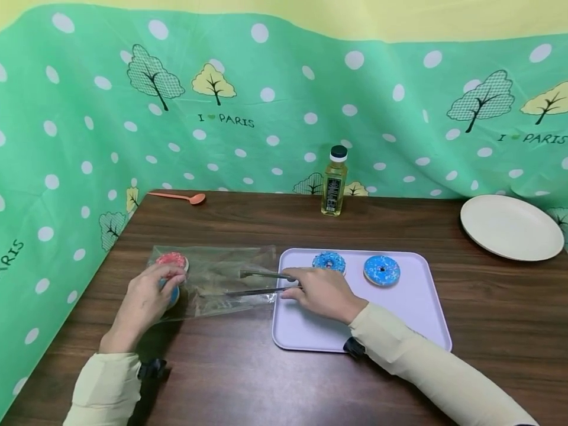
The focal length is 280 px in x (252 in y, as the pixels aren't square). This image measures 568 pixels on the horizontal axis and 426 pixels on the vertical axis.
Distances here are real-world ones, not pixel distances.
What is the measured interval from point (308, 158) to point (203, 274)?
14.25 inches

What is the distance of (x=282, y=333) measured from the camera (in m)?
0.486

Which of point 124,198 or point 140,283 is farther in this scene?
point 124,198

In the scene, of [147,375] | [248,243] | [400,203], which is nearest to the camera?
[147,375]

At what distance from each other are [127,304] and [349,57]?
509 mm

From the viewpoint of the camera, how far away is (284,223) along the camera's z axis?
66.4cm

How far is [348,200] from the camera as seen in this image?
28.18 inches

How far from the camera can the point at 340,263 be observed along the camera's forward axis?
1.798 ft

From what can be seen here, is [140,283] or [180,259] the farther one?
[180,259]

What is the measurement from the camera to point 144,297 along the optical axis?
1.385 feet

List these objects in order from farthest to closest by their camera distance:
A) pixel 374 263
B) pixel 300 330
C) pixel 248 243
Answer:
pixel 248 243
pixel 374 263
pixel 300 330

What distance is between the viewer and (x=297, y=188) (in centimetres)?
71.0

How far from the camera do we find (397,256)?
564 mm

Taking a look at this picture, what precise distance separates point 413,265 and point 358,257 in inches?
4.52

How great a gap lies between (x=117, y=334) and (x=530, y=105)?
779 millimetres

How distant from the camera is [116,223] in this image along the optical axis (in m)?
0.660

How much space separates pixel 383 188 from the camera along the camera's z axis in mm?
681

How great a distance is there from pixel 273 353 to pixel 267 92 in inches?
19.89

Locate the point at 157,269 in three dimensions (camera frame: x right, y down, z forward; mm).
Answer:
(-211, 105, 466)

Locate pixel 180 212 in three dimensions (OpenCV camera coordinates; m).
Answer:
(-0.264, -0.001, 0.717)

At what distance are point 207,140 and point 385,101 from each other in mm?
371

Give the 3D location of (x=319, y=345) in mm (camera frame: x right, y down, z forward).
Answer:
(61, 249, 467)

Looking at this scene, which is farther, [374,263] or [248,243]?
[248,243]
